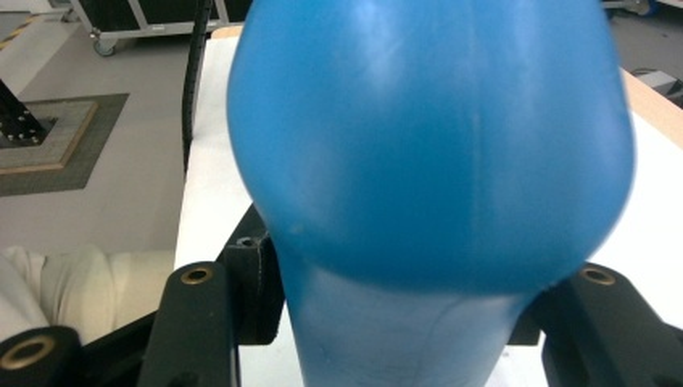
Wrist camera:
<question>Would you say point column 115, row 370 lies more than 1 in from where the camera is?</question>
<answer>Yes</answer>
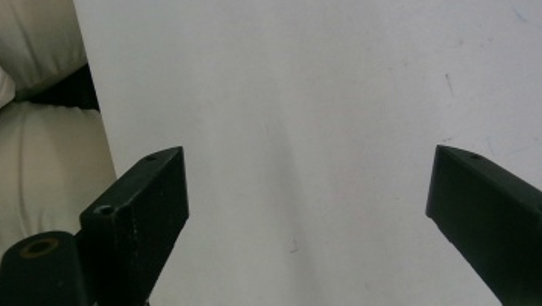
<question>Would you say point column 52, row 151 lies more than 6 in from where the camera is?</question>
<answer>Yes</answer>
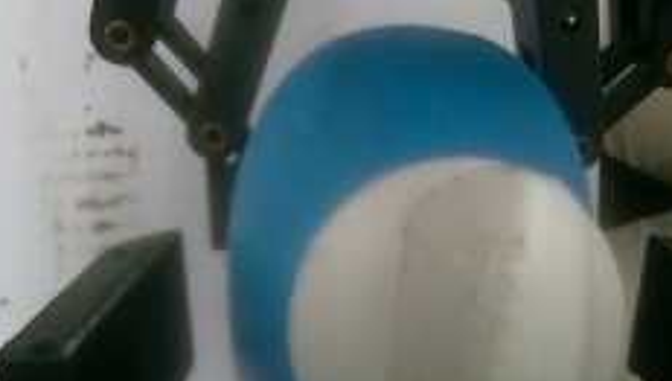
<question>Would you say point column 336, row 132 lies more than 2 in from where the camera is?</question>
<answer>Yes</answer>
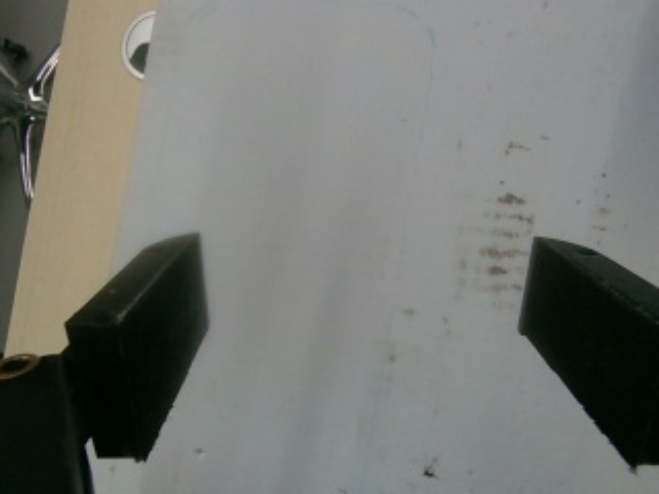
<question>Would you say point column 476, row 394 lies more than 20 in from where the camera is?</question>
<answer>No</answer>
